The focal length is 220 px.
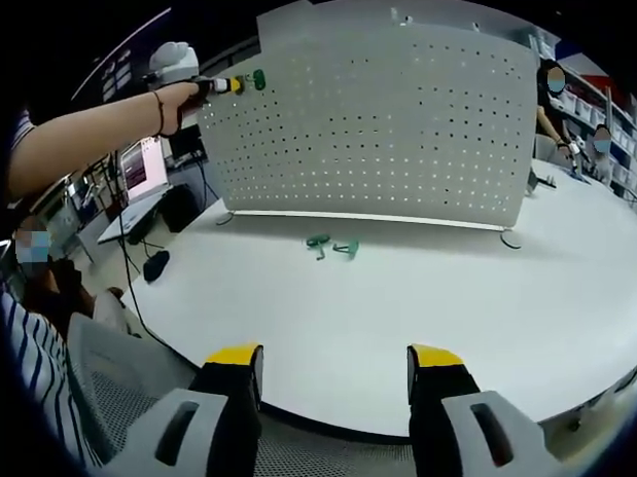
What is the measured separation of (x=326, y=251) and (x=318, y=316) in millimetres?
134

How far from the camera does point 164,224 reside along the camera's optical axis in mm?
2686

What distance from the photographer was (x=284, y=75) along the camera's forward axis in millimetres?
312

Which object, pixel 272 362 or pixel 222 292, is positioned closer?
pixel 272 362

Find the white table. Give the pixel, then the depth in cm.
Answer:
[402,321], 24.3 cm

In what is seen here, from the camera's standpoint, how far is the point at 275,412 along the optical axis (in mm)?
183

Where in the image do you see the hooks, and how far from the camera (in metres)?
(257,80), 0.331 metres

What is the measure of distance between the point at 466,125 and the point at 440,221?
19.5cm

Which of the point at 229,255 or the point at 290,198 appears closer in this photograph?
the point at 229,255

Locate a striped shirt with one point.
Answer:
[30, 353]

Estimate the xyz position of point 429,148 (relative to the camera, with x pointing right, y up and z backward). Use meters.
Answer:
(0.184, 0.154, -0.309)

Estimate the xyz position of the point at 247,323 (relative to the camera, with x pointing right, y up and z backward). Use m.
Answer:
(-0.104, -0.121, -0.285)

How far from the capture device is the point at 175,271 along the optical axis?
16.58 inches

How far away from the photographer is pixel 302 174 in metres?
0.44

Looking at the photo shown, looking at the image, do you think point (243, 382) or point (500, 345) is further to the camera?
point (500, 345)

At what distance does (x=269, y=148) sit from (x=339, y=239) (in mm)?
240

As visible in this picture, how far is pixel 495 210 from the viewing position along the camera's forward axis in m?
0.31

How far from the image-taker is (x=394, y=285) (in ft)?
0.96

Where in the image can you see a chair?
(113, 395)

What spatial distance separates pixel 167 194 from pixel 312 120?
0.58 metres

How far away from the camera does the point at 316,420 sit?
0.541ft
